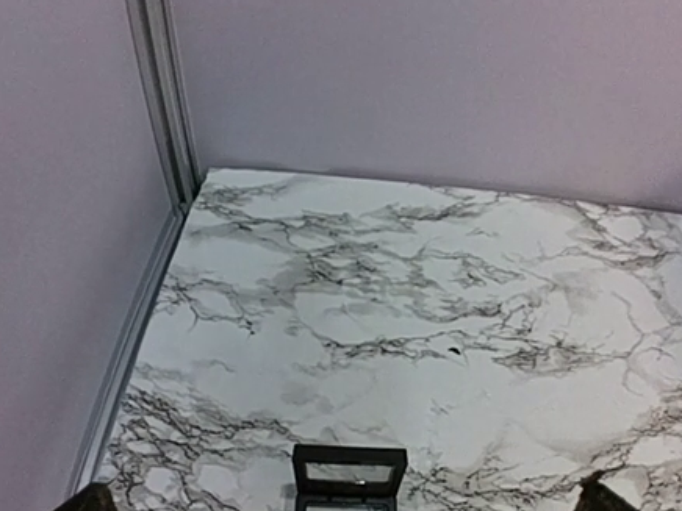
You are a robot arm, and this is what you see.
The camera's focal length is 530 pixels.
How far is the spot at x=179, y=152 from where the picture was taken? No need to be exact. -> 0.55 meters
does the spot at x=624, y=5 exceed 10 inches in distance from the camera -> yes
